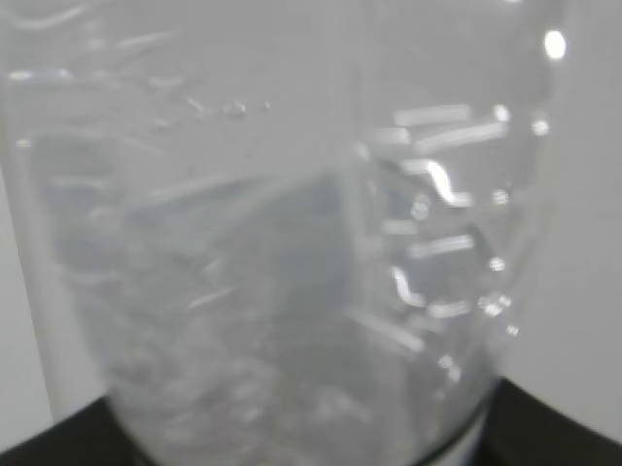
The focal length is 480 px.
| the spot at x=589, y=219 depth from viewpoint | 24 cm |
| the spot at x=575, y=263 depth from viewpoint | 24 cm |
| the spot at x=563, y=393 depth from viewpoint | 24 cm |
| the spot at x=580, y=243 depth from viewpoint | 24 cm |
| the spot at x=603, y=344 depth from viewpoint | 23 cm |
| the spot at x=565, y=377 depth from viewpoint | 24 cm |
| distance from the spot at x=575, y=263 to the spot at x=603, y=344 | 4 cm |
